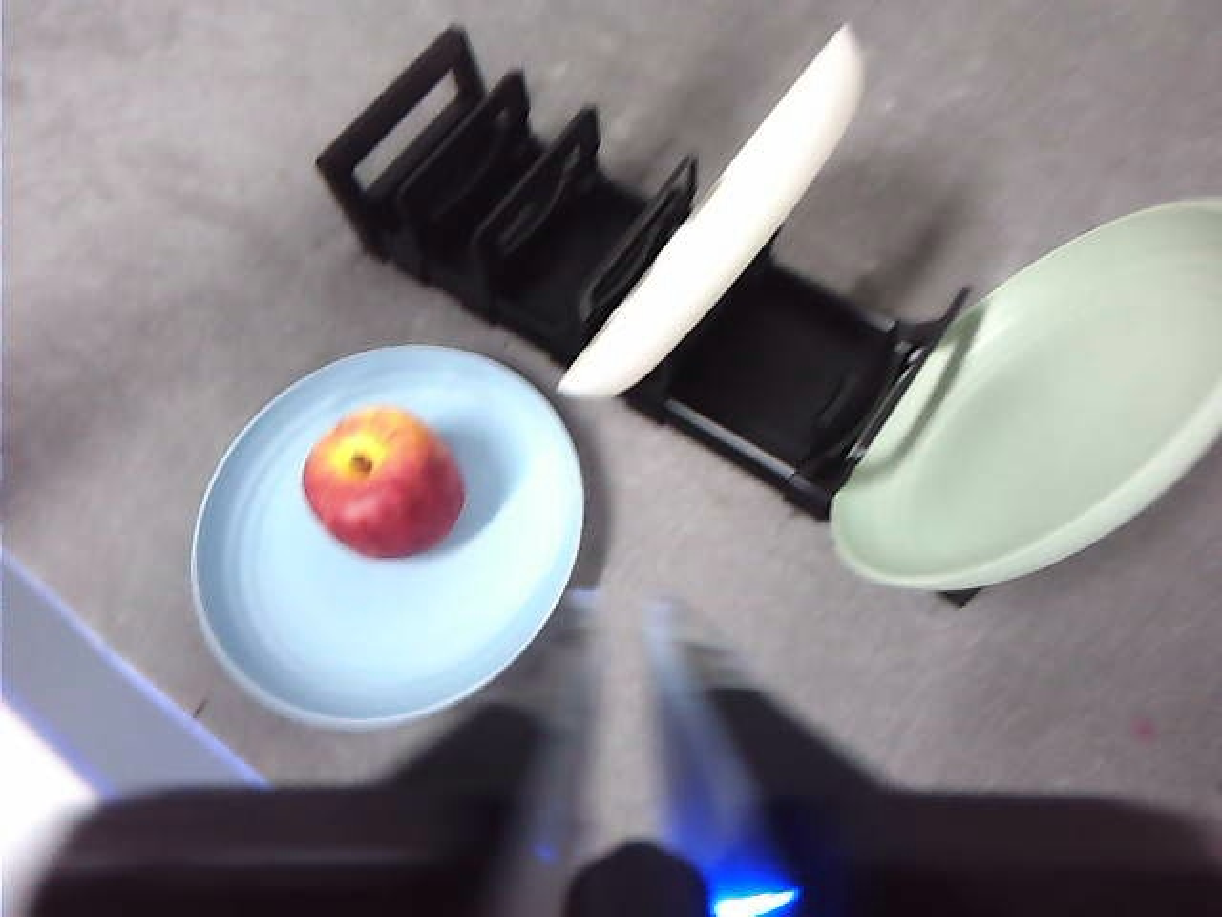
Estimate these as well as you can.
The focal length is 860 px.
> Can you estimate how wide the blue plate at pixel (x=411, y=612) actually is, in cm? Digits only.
20
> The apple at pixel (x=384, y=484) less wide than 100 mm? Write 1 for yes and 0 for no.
1
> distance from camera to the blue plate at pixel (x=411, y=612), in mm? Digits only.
433
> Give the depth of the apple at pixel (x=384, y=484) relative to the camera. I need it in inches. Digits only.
15
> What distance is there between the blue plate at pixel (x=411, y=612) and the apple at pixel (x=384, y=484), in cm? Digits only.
8
